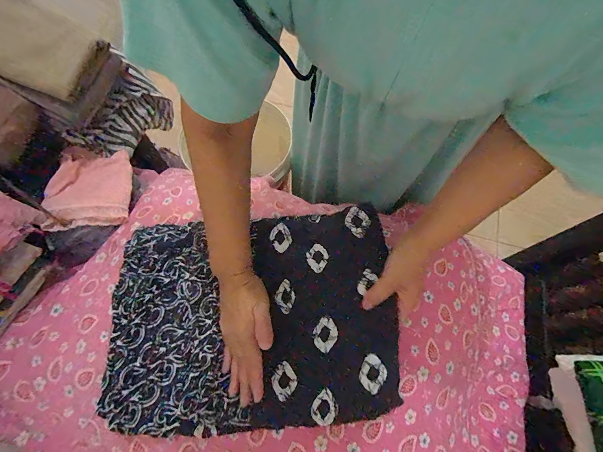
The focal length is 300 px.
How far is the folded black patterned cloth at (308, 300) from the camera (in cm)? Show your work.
Endpoints: (112, 321), (398, 321)
Physical size ≈ 37.3 cm
Size in pixels = 398 - 112 = 286 px
Depth = focal length * physical size / size in pixels = 300 * 37.3 / 286 = 39.1 cm
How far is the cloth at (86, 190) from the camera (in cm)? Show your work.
Endpoints: (44, 191), (132, 190)
Physical size ≈ 15.5 cm
Size in pixels = sqrt((132 - 44)^2 + (191 - 190)^2) = 88 px
Depth = focal length * physical size / size in pixels = 300 * 15.5 / 88 = 52.8 cm
